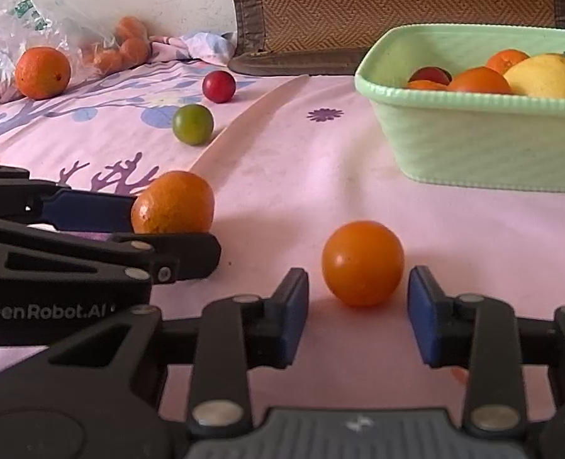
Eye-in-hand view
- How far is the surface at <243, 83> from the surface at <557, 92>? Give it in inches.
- 11.7 in
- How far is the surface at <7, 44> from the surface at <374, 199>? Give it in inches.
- 21.8 in
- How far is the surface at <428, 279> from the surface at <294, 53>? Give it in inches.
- 15.1 in
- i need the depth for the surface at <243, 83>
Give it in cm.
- Estimated at 41.8 cm.
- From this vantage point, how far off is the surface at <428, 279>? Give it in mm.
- The depth is 118 mm.
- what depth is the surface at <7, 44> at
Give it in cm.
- Roughly 51.2 cm.
